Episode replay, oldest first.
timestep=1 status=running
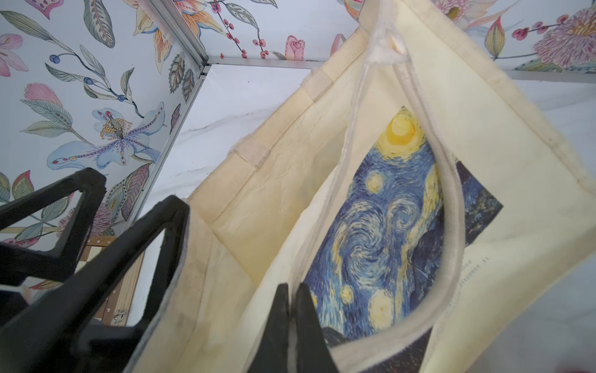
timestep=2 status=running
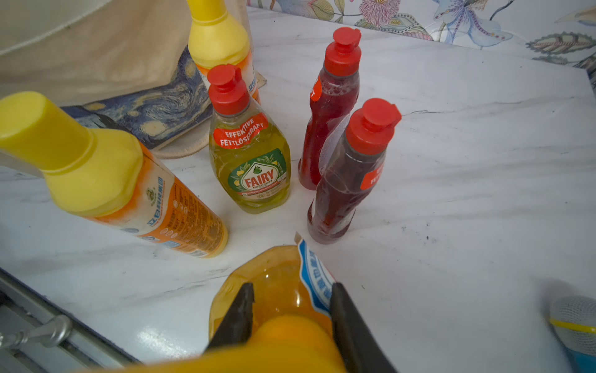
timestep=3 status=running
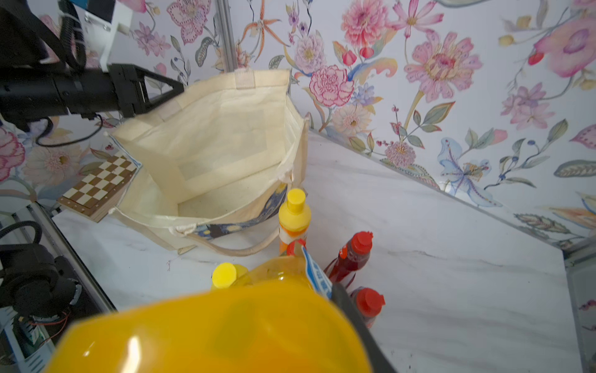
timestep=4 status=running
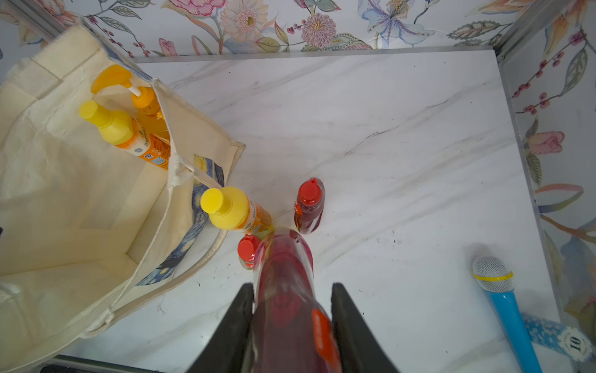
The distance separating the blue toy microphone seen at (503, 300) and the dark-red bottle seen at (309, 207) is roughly 36.8 cm.
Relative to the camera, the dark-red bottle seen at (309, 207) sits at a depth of 27.5 cm.
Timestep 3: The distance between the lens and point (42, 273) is 35.3 cm.
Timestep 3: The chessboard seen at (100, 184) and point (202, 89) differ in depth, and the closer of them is point (202, 89).
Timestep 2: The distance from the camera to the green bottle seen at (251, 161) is 21.5 cm.
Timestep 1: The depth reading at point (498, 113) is 17.0 cm.
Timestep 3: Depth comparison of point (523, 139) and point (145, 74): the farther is point (523, 139).
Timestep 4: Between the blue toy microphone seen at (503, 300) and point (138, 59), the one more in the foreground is the blue toy microphone seen at (503, 300).
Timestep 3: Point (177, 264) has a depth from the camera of 47.8 cm.
